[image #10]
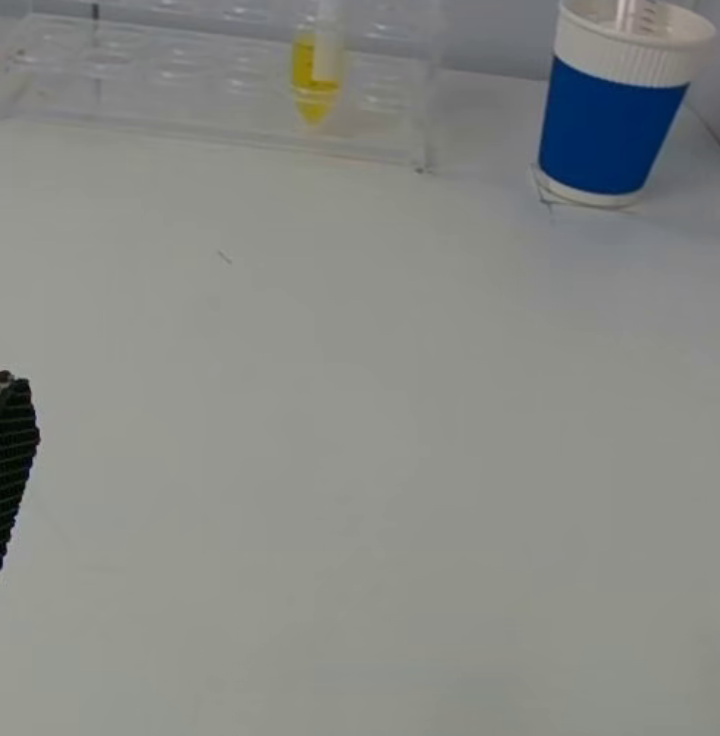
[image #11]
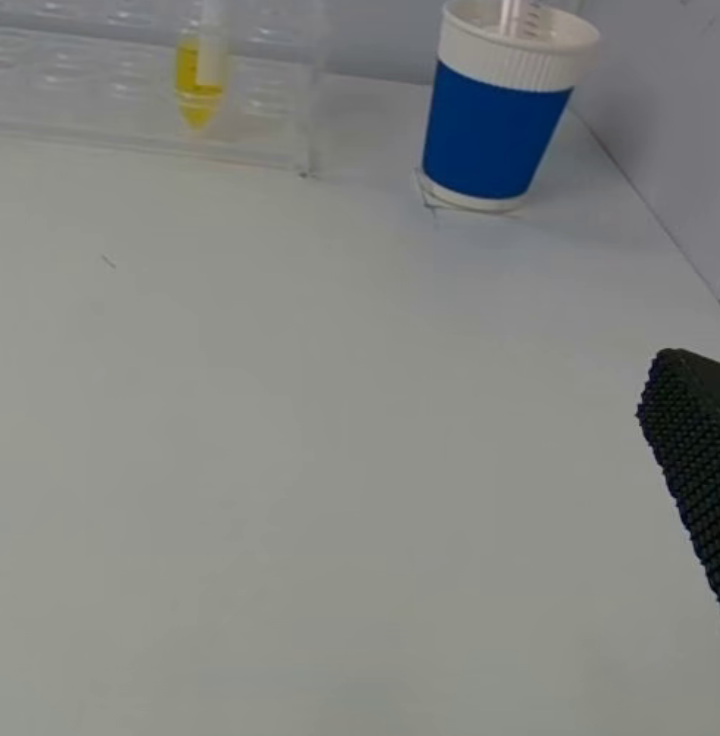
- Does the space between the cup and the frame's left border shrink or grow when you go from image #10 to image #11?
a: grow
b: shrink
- b
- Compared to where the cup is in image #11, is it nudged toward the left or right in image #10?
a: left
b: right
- b
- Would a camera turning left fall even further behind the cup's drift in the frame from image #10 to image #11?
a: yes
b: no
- b
